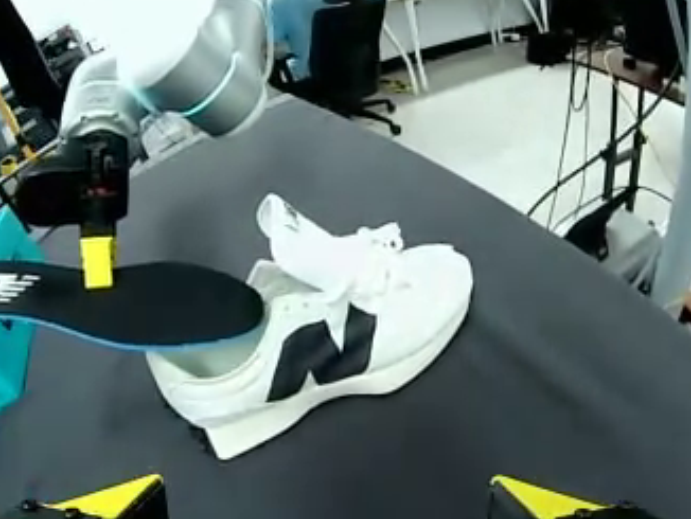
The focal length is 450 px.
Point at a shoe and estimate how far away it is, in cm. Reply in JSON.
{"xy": [367, 310], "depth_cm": 35.6}
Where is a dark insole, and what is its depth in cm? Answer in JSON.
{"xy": [166, 306], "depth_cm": 31.4}
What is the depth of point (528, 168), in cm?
193.2
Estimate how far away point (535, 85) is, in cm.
262.1
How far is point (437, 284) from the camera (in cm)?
37.7
